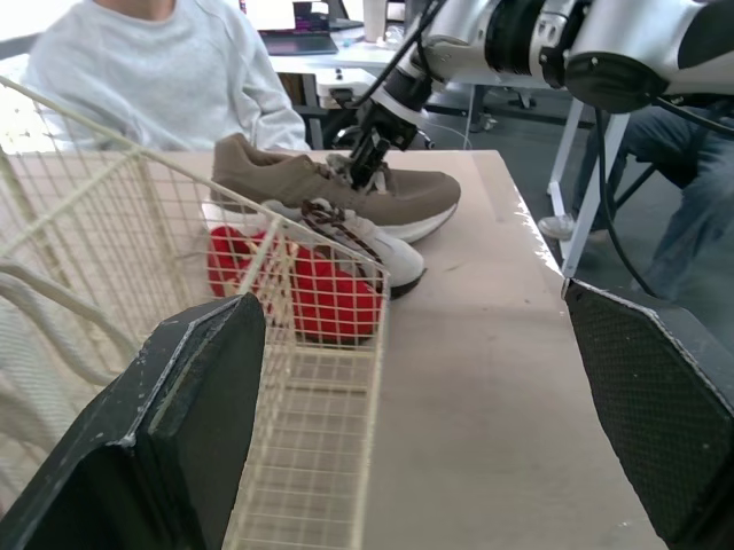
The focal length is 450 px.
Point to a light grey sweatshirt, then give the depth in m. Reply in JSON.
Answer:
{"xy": [173, 69], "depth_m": 0.806}

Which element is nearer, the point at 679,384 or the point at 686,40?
the point at 679,384

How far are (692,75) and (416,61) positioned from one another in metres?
0.196

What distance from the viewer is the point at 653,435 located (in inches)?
2.76

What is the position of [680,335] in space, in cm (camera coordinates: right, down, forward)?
(4.6, 1.0, 6.7)

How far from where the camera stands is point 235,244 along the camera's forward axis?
37.7cm

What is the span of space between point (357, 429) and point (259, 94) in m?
0.797

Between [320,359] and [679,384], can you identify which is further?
[320,359]

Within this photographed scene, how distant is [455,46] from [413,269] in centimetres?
18.5

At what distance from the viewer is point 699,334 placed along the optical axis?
0.068m

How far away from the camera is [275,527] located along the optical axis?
25.7cm

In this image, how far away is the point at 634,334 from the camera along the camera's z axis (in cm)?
7.5

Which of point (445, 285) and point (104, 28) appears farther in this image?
point (104, 28)

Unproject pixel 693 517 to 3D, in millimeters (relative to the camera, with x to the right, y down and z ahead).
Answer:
(44, 34, 63)

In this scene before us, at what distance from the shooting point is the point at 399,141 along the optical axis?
0.427 meters

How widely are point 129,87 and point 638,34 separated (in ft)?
2.530

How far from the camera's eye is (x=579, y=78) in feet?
1.000

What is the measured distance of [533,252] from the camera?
1.555 feet
